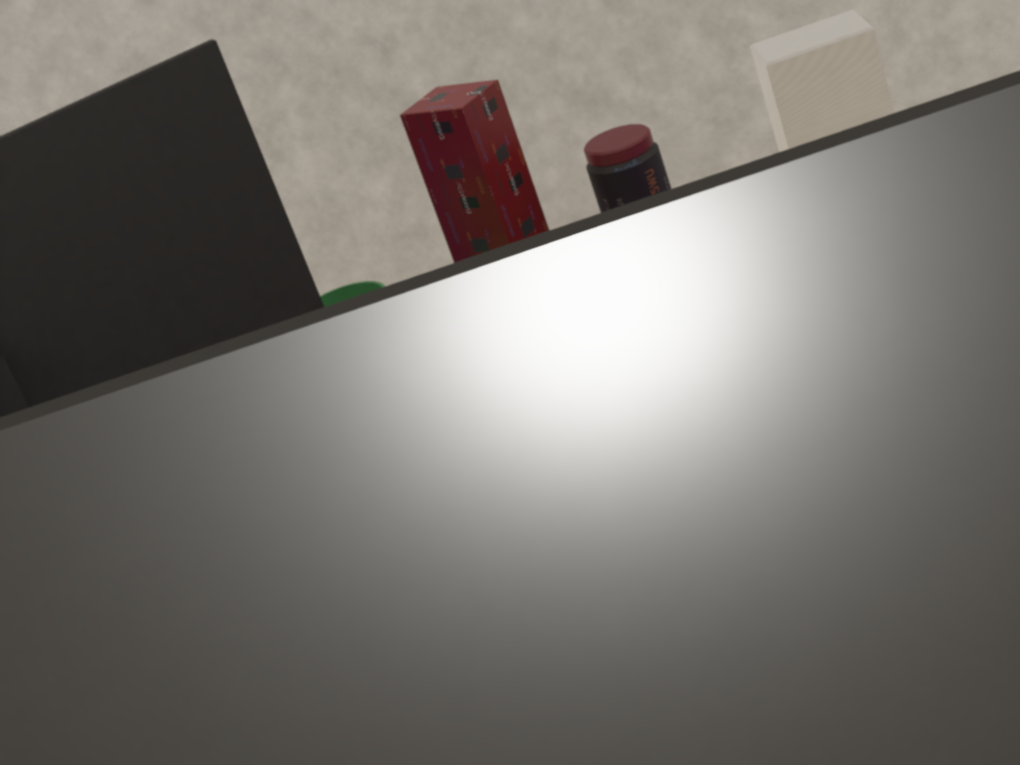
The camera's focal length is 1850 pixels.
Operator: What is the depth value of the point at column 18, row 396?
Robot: around 1.30 m
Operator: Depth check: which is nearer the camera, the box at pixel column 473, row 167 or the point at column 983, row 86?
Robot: the point at column 983, row 86
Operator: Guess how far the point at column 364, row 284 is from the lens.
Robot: around 1.76 m
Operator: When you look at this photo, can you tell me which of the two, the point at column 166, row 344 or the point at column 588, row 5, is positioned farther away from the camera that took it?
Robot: the point at column 588, row 5
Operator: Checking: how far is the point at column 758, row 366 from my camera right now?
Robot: around 1.08 m
